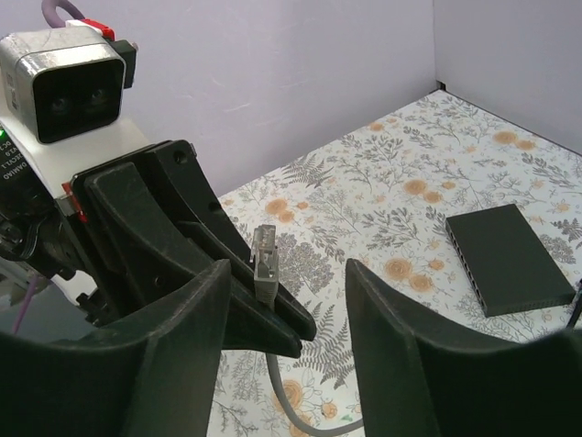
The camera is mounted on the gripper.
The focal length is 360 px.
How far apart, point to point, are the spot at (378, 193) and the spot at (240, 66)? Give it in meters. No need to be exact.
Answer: About 0.37 m
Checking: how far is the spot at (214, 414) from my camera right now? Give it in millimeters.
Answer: About 105 mm
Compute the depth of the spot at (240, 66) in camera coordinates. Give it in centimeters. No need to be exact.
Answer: About 71 cm
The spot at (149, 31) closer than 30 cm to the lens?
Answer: No
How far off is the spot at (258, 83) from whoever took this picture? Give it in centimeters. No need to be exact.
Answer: About 74 cm
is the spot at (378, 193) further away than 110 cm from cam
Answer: No
